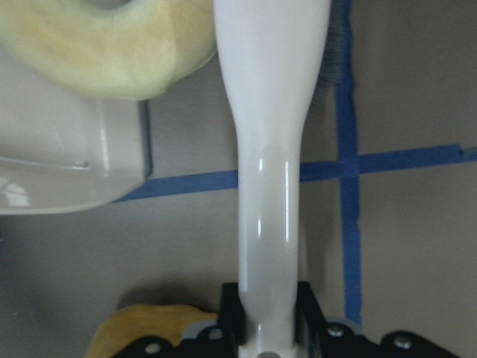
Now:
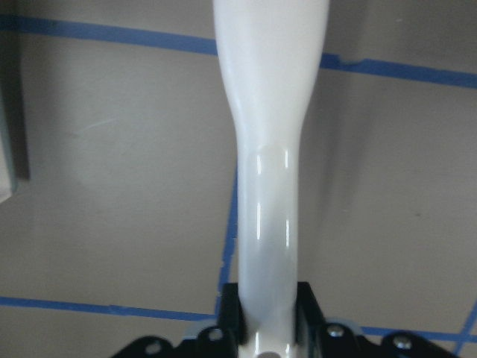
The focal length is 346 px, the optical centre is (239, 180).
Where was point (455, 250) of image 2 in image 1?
out of view
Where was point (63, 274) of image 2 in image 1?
out of view
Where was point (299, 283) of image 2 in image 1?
on the gripper
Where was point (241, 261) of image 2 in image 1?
moved
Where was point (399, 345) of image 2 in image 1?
on the gripper
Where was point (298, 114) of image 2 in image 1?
moved
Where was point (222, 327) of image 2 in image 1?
on the gripper
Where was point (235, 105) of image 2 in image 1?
moved
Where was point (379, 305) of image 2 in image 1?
out of view
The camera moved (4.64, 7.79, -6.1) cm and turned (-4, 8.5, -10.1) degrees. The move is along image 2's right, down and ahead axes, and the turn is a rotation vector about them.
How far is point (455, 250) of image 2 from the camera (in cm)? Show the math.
Same point in image 1: out of view, so can't triangulate
Depth by eye: about 31.1 cm
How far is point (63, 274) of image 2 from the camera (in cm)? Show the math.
Same point in image 1: out of view, so can't triangulate
Depth by eye: about 31.1 cm
